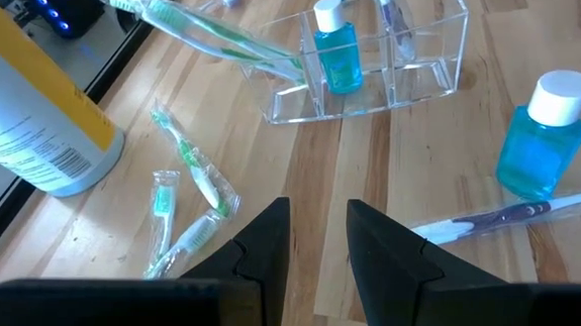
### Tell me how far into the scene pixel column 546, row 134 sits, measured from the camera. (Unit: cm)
18.6

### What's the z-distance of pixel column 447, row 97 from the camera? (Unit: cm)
30.7

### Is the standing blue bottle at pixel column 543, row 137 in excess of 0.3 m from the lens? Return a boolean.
False

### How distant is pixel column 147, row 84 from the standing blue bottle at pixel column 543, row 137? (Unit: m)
0.491

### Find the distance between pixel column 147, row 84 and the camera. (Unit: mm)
497

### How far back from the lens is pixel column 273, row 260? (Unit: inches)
2.8

